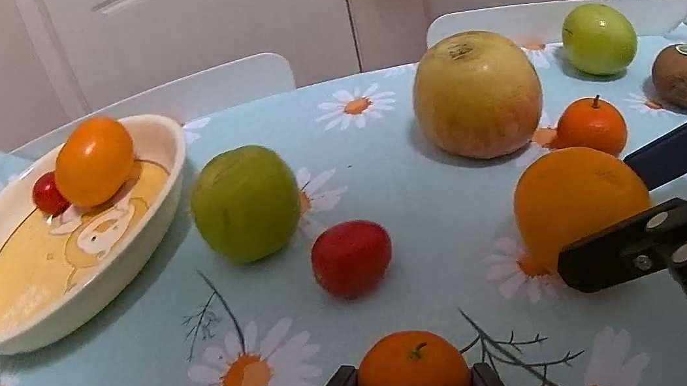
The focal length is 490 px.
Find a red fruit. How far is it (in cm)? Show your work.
Position in the image: (350, 257)
Edge pixels: (311, 260), (391, 260)
Size in pixels = 391 - 311 = 80 px
True size ~ 3.3 cm
Depth = focal length * true size / size in pixels = 490 * 3.3 / 80 = 20.2 cm
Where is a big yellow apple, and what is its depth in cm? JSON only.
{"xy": [477, 95], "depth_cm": 22.8}
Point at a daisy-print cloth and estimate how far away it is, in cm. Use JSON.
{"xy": [127, 336], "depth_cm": 20.6}
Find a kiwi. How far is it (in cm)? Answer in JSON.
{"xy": [684, 72], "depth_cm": 26.2}
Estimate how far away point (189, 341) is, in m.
0.200
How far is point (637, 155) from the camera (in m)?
0.189
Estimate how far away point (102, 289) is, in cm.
19.6
